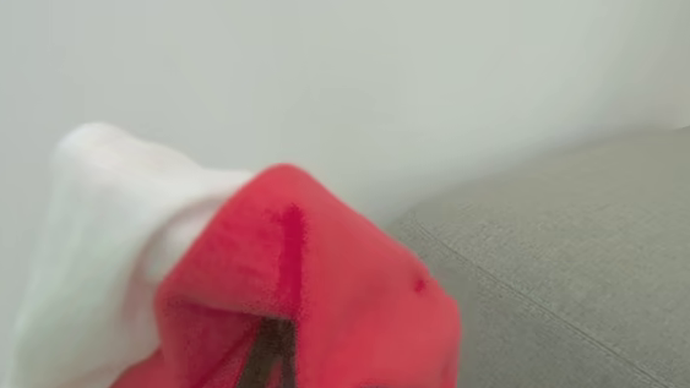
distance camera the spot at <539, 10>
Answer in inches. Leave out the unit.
28.5
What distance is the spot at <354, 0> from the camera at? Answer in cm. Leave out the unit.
52.7
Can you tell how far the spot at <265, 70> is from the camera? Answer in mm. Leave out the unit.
499
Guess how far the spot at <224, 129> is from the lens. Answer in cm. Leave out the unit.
50.0
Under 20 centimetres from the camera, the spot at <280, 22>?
Nope.
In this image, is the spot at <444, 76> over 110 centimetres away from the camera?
Nope.
